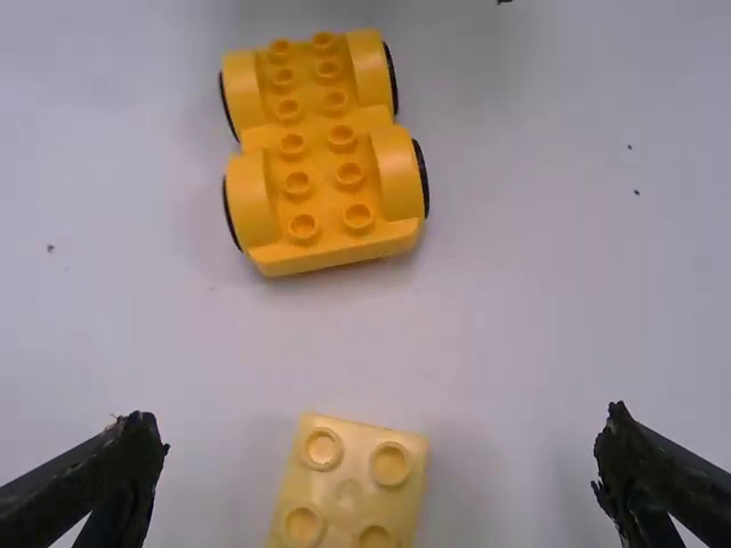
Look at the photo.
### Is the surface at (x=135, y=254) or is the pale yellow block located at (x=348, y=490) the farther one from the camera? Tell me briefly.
I'd go with the surface at (x=135, y=254).

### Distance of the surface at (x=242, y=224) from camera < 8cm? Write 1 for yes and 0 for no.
0

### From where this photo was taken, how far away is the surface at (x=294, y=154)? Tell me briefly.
It's 14.1cm away.

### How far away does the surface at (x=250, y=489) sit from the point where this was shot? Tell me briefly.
Estimated at 12.1cm.

